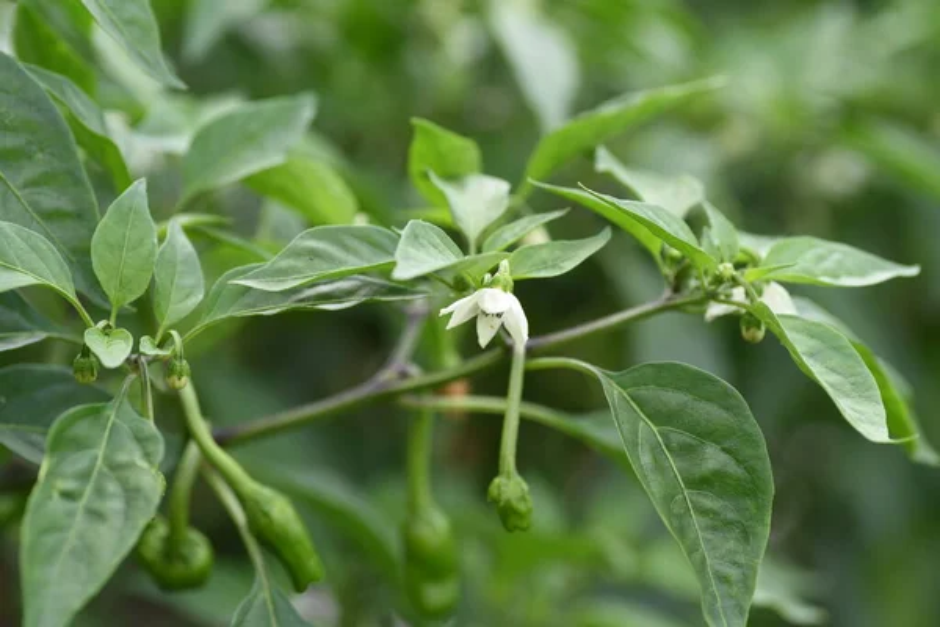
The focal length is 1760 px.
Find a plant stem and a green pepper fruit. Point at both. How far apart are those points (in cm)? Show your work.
Plant stem: pixel (433, 380), depth ≈ 38.4 cm
Green pepper fruit: pixel (431, 565), depth ≈ 41.9 cm
Offset across the image ≈ 4.5 cm
Depth offset = 41.9 - 38.4 = 3.5 cm
Straight-line distance = √(offset across the image² + depth offset²) = √(4.5² + 3.5²) = 5.7 cm
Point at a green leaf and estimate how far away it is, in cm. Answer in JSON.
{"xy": [293, 298], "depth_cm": 33.7}
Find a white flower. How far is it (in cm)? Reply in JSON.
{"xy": [766, 297], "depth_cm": 36.6}
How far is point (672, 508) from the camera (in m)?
0.33
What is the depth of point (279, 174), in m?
0.41
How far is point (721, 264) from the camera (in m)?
0.36
